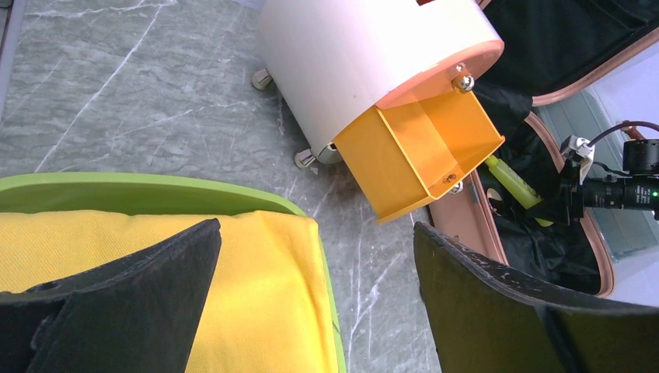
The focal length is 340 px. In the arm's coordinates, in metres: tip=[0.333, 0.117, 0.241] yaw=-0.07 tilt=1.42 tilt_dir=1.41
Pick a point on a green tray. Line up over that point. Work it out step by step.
Green tray: pixel (127, 193)
Where the gripper would land: (193, 303)
Offset right in the image ≈ -0.081 m
Offset up in the image ≈ 0.062 m
Image right, in the arm's axes = (cos(yaw), sin(yaw)) = (cos(-0.07), sin(-0.07)) = (0.998, -0.070)
Image up, in the arm's axes = (-sin(yaw), cos(yaw)) = (0.070, 0.998)
Move = offset right × image right + offset up × image up = -0.081 × (0.998, -0.070) + 0.062 × (0.070, 0.998) = (-0.076, 0.068) m
Target = tip + move = (0.333, 0.117) + (-0.076, 0.068) = (0.257, 0.185) m
Distance to move = √((-0.076)² + 0.068²) = 0.102 m
Lined up to begin with (within 0.02 m)? 0.102 ≥ 0.02, so no
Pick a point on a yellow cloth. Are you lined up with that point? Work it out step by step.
Yellow cloth: pixel (264, 332)
Where the gripper would land: (193, 303)
Offset right in the image ≈ 0.043 m
Offset up in the image ≈ -0.029 m
Image right, in the arm's axes = (cos(yaw), sin(yaw)) = (cos(-0.07), sin(-0.07)) = (0.998, -0.070)
Image up, in the arm's axes = (-sin(yaw), cos(yaw)) = (0.070, 0.998)
Move = offset right × image right + offset up × image up = 0.043 × (0.998, -0.070) + (-0.029) × (0.070, 0.998) = (0.041, -0.032) m
Target = tip + move = (0.333, 0.117) + (0.041, -0.032) = (0.374, 0.085) m
Distance to move = √(0.041² + (-0.032)²) = 0.052 m
Lined up (within 0.02 m)? 0.052 ≥ 0.02, so no
